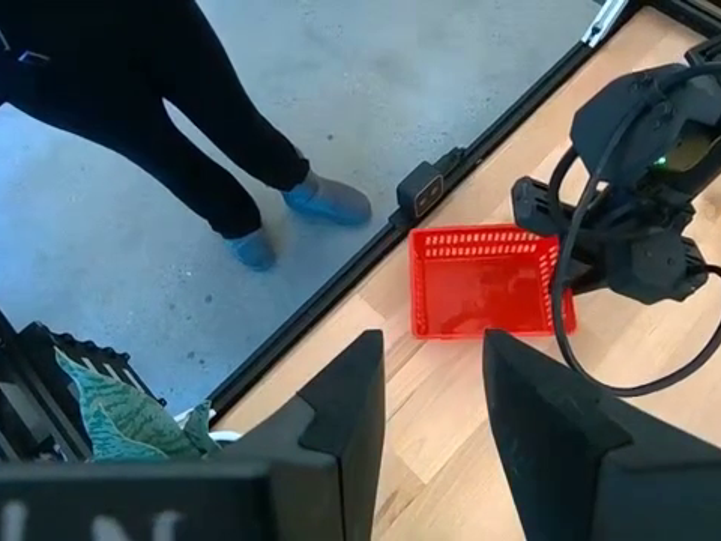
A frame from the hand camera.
1. Pixel (x=105, y=176) closer than pixel (x=45, y=80)? True or false?
False.
2. At what distance from the camera does pixel (x=526, y=23) appear (cm)?
169.8
3. Pixel (x=406, y=223) is it farther from camera than pixel (x=87, y=54)? True or false?
False.
4. Please compare pixel (x=200, y=313) and pixel (x=609, y=142) and say which is nearer to the camera.
pixel (x=609, y=142)
